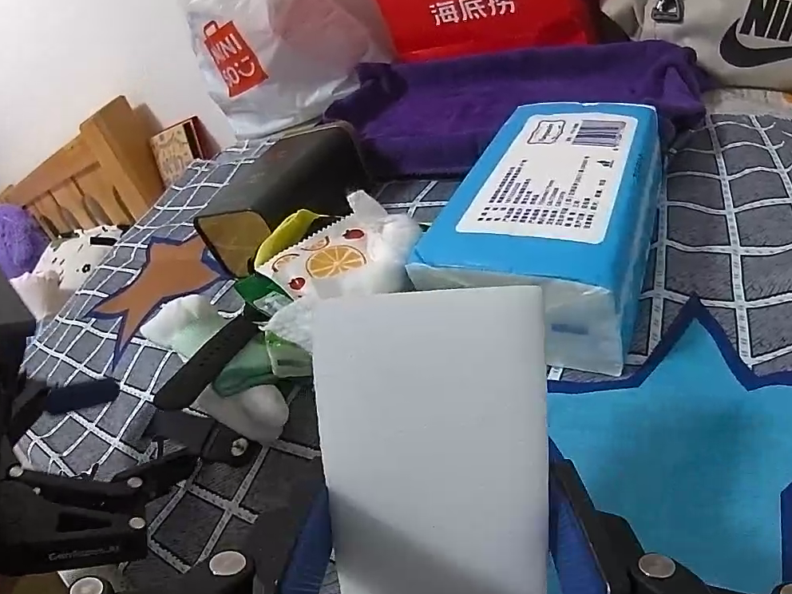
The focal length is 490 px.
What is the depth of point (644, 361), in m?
0.201
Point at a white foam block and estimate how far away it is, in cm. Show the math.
Pixel: (433, 441)
Opposite edges: (323, 464), (547, 458)
Size in pixels = sqrt((547 - 323)^2 + (464 - 458)^2) = 224 px
Physical size: about 4.9 cm
Distance = focal length * physical size / size in pixels = 490 * 4.9 / 224 = 10.7 cm
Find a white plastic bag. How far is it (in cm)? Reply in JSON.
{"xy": [249, 17], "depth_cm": 42.5}
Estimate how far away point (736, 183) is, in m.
0.259
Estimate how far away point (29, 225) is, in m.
1.316
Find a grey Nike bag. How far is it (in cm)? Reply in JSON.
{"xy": [768, 9], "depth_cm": 28.5}
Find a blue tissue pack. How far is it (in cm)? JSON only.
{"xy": [552, 217], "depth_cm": 19.3}
